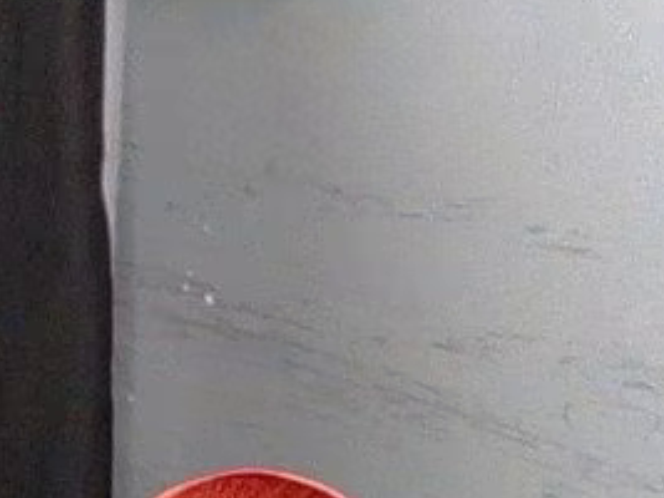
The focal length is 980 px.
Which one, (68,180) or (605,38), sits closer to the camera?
(605,38)

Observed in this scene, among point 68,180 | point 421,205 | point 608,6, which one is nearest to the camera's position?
point 608,6

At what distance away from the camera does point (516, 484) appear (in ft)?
2.253

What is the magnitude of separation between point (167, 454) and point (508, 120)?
421 millimetres

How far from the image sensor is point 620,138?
62.6 cm

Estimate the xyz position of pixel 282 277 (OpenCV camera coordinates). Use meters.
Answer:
(-0.040, 0.023, 0.773)

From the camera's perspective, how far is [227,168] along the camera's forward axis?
78.9cm

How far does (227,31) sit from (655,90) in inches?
12.71

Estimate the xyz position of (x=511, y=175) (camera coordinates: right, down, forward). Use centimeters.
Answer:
(11.4, -4.7, 66.4)

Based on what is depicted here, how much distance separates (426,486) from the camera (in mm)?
725

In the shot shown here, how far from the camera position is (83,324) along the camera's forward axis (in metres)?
0.836

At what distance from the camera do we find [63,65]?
2.625 feet

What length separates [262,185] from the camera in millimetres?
773

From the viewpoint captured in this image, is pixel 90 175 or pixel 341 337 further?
pixel 90 175

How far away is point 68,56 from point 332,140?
0.241m

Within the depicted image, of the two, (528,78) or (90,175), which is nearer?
(528,78)

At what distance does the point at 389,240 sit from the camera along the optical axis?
0.719 metres

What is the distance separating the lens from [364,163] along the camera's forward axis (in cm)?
72.1

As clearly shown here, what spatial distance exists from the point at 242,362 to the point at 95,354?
0.139 metres

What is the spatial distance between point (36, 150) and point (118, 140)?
2.95 inches

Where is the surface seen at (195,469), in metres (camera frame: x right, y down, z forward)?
(-0.120, 0.193, 0.845)

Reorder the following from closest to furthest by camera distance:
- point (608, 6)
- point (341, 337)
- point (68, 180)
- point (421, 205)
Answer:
point (608, 6) < point (421, 205) < point (341, 337) < point (68, 180)

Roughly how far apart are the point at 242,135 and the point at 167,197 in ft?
0.311
